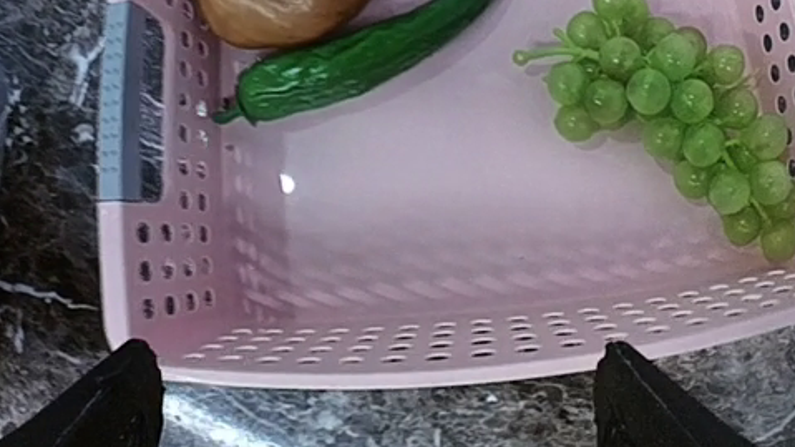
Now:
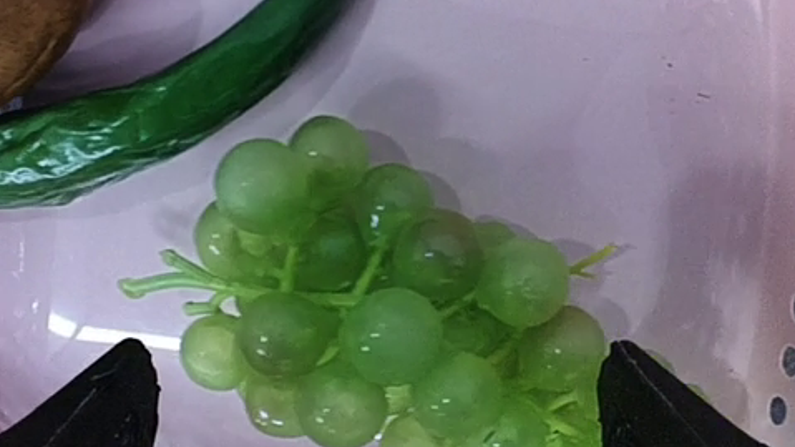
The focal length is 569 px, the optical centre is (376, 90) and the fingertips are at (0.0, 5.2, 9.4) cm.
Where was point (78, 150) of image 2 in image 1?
[391, 42]
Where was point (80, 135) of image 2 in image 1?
[391, 34]
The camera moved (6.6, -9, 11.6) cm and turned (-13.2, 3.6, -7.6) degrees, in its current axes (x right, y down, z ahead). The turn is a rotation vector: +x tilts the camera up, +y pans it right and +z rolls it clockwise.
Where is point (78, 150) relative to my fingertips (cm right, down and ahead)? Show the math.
In image 1: (391, 42)
Lens distortion: too large to triangulate
Depth by eye ≈ 11.8 cm
Right of the camera ≈ -6.8 cm
Down from the camera ≈ 1.4 cm
Offset = (right, down, depth) - fingertips = (-6.8, 1.4, 11.8) - (0.0, 5.2, 9.4) = (-6.8, -3.8, 2.4) cm
Between the fingers? no
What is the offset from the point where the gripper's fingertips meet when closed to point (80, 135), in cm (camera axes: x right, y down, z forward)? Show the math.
In image 1: (391, 34)
Lens distortion: too large to triangulate
Depth by eye ≈ 11.8 cm
Right of the camera ≈ -6.8 cm
Down from the camera ≈ 1.0 cm
Offset = (right, down, depth) - fingertips = (-6.8, 1.0, 11.8) - (0.0, 5.2, 9.4) = (-6.8, -4.2, 2.4) cm
Between the fingers? no
